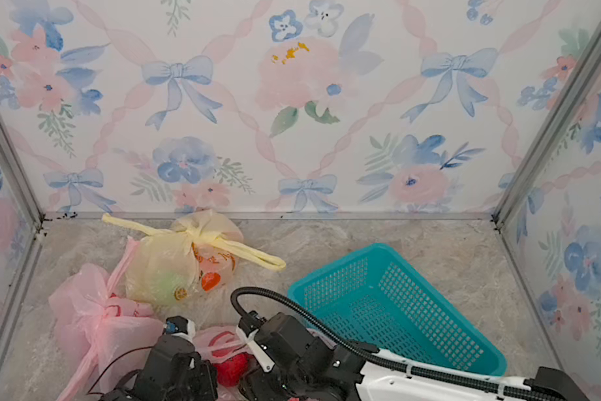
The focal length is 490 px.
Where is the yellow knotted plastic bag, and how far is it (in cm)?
(198, 255), 104.4 cm
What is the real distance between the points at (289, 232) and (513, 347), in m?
0.550
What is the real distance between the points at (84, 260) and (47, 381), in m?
0.311
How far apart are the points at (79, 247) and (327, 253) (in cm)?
59.7
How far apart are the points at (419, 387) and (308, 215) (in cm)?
77.3
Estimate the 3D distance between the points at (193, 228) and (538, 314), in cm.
80.8
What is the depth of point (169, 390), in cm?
69.3
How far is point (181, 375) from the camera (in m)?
0.712
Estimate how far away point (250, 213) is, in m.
1.266
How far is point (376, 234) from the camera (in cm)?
120.8
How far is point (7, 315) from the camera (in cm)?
110.5
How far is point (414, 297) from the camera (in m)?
1.000
